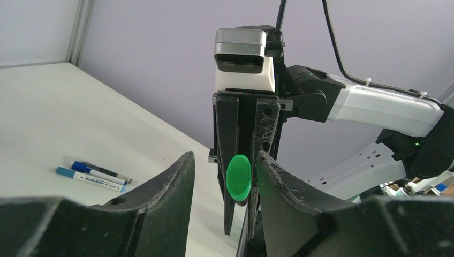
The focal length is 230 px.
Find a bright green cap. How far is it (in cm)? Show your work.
Position in the image: (239, 176)
Endpoints: (238, 155), (238, 201)
Size in the image = 201 − 155 = 46 px
Physical size ≈ 3.4 cm
Depth = focal length × physical size / size in the image = 230 × 3.4 / 46 = 17.0 cm
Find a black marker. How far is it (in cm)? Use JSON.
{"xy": [101, 169], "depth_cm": 45.8}
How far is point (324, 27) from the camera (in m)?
0.616
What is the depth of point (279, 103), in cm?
20.9
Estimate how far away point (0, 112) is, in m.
0.457
